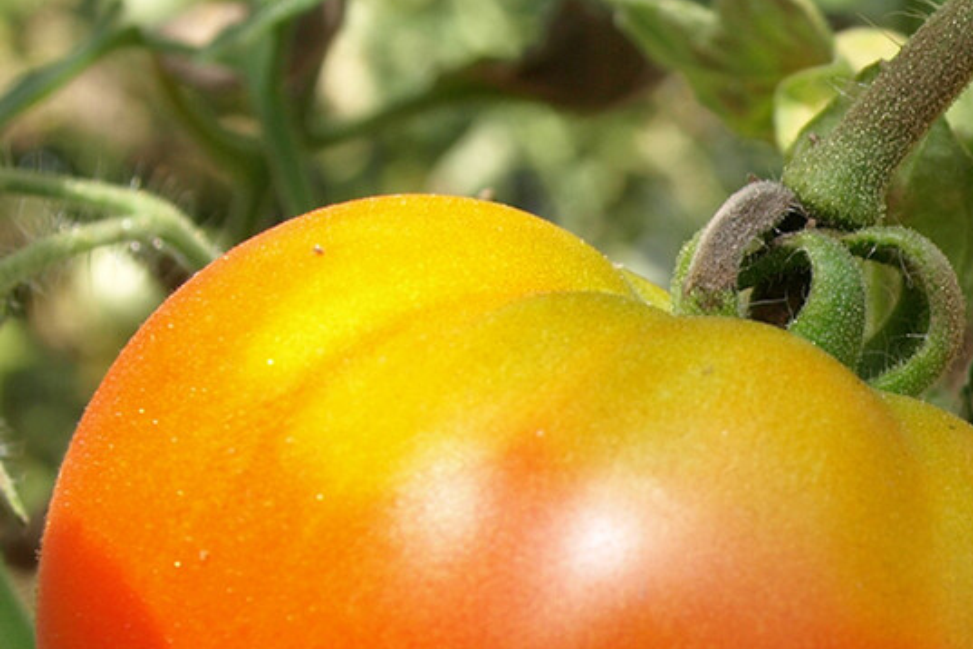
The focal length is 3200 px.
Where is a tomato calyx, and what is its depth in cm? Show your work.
Location: (828, 287)
Opposite edges: (696, 238), (961, 338)
Size in the image = sqrt((961 - 696)**2 + (338 - 238)**2) = 283 px
Actual size ~ 2.2 cm
Depth = focal length * actual size / size in the image = 3200 * 2.2 / 283 = 24.9 cm
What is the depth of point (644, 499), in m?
0.23
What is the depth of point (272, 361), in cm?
23.2
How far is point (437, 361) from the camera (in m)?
0.23
